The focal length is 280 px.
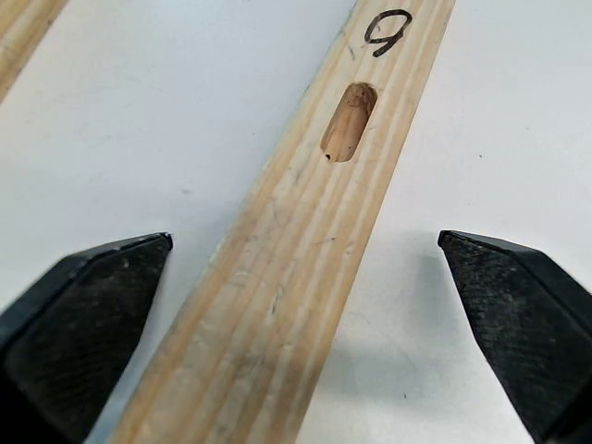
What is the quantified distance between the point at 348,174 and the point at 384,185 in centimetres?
1.6

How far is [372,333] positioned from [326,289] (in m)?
0.025

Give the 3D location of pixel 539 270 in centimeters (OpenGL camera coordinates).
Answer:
(5.2, -0.8, -6.1)

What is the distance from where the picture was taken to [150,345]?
81 millimetres

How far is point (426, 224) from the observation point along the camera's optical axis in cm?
10.5

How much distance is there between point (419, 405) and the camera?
0.089 m

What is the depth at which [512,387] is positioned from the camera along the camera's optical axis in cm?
6.7

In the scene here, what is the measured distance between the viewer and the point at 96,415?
65mm

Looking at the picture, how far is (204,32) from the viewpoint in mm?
131

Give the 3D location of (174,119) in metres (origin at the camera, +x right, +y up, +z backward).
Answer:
(-0.053, 0.047, -0.117)

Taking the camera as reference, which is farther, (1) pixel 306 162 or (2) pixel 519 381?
(1) pixel 306 162

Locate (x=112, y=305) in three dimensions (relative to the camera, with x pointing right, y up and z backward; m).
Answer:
(-0.046, -0.018, -0.068)

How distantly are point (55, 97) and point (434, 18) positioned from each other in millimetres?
165

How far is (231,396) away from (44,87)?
0.499ft

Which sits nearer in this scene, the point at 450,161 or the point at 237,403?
the point at 237,403

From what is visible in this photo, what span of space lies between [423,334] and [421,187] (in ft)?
0.177

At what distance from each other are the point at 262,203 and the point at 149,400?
0.061 metres

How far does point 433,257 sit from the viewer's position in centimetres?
10.2

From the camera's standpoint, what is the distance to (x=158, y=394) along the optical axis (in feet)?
0.238

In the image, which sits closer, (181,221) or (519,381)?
(519,381)

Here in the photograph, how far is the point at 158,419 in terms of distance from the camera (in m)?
0.072
